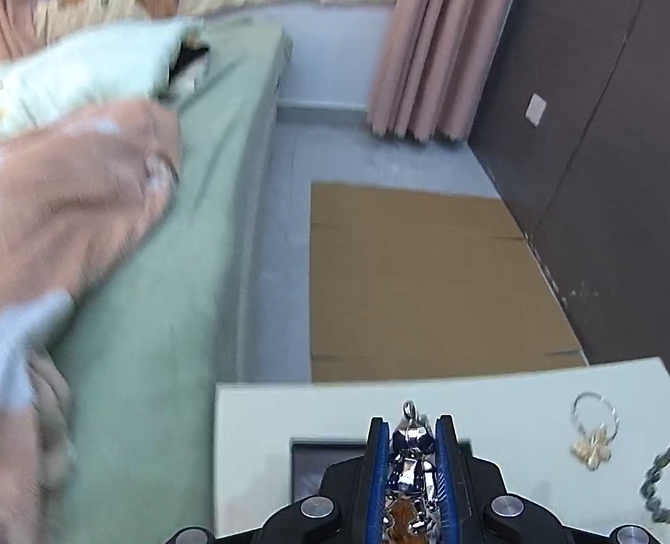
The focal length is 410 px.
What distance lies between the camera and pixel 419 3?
3.921 ft

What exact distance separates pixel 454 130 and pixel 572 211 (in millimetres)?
754

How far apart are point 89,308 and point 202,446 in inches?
7.09

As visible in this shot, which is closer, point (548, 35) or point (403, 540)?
point (403, 540)

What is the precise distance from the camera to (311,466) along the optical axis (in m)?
0.212

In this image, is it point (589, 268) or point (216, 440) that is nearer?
point (216, 440)

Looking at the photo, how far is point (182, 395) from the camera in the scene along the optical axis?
292mm

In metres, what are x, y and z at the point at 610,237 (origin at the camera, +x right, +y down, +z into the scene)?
(0.669, -0.107, 0.848)

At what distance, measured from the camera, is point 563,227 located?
1044mm

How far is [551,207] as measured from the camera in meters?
1.104

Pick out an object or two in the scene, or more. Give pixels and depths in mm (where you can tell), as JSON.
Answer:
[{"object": "silver pendant necklace", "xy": [412, 466]}, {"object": "black jewelry box", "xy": [308, 466], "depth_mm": 211}]

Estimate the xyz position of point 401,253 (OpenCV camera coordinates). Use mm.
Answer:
(182, -53, 1133)

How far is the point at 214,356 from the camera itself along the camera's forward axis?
0.343 m

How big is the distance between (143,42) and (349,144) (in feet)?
3.406

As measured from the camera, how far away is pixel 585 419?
0.291m

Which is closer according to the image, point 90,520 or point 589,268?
point 90,520

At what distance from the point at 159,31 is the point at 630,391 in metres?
0.973

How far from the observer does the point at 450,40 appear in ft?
4.235
